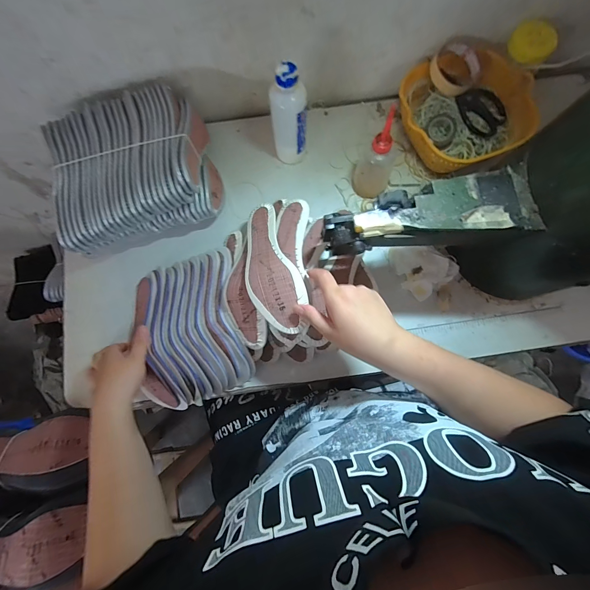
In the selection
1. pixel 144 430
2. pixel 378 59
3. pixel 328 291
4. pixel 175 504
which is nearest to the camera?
pixel 328 291

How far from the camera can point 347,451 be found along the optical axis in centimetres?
24.7

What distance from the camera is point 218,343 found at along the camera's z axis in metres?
0.453

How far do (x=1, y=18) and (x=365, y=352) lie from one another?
616 mm

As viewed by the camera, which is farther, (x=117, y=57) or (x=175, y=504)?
(x=175, y=504)

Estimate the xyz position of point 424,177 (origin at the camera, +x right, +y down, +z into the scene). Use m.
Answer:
(0.247, -0.225, 0.562)

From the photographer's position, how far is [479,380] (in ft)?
1.069

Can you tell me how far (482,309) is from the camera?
0.524 metres

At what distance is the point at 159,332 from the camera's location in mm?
463

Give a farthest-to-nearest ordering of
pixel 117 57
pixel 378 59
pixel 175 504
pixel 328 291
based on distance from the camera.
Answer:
pixel 175 504
pixel 378 59
pixel 117 57
pixel 328 291

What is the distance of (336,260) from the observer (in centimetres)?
49.9

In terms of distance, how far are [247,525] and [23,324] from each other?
1.513m

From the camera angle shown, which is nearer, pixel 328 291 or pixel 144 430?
pixel 328 291

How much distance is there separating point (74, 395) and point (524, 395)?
0.645m

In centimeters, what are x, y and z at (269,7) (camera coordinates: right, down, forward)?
(-3.7, -41.5, 42.6)

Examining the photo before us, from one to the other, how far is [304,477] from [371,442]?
0.068 metres

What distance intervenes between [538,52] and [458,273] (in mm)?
388

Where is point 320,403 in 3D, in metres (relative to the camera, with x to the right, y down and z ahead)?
(0.038, 0.161, 0.439)

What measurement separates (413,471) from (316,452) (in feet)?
0.259

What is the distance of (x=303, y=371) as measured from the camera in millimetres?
507

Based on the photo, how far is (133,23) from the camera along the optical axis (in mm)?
406

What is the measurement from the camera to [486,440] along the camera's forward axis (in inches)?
9.26
